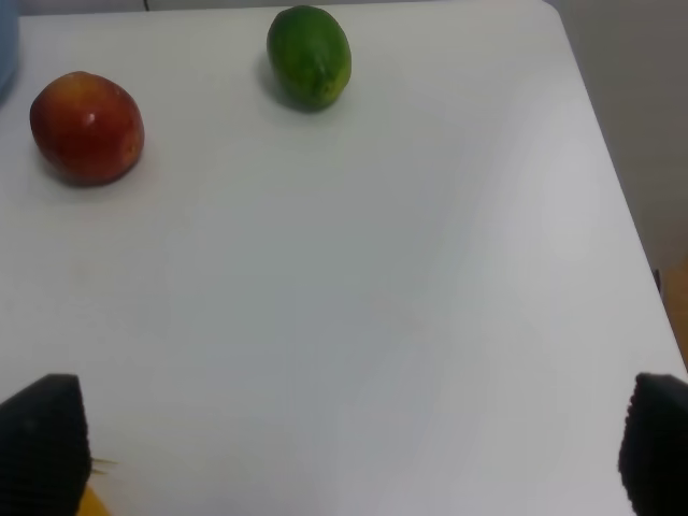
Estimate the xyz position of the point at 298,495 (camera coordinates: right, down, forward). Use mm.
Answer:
(-23, 121, 340)

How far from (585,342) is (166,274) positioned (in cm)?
26.9

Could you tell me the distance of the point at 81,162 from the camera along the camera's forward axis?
45.1 cm

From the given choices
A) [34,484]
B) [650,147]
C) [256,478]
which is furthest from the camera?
[650,147]

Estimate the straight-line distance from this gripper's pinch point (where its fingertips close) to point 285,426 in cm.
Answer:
25.4

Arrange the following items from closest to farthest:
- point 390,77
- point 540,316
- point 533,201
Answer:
point 540,316 → point 533,201 → point 390,77

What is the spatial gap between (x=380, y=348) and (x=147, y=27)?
0.40 meters

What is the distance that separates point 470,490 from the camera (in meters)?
0.34

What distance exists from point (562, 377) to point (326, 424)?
0.14m

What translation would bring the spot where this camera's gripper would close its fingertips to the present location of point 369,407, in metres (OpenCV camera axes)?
(0.011, 0.052, 0.249)

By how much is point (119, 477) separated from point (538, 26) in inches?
19.85

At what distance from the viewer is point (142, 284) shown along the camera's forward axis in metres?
0.43

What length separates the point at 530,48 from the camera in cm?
57.0

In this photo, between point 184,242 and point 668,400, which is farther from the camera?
point 184,242

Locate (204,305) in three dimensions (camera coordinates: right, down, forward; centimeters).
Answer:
(-8.8, 2.8, 41.5)

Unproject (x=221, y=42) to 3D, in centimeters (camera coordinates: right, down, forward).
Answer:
(-10.8, -19.8, 58.9)

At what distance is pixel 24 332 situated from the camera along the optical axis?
407 mm

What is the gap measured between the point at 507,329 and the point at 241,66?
1.085ft

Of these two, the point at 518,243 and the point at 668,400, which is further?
the point at 518,243

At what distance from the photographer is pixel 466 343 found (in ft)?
1.29

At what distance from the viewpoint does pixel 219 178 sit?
48.5 centimetres

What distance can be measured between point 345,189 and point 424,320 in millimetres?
124

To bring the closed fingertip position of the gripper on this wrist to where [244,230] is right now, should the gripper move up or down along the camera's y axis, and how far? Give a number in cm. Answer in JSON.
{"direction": "up", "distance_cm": 5.3}

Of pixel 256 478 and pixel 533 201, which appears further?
pixel 533 201

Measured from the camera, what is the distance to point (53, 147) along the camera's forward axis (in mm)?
445

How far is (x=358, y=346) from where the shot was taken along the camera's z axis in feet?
1.29

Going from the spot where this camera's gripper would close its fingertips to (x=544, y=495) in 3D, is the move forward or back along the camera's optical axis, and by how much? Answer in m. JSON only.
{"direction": "forward", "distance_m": 0.217}
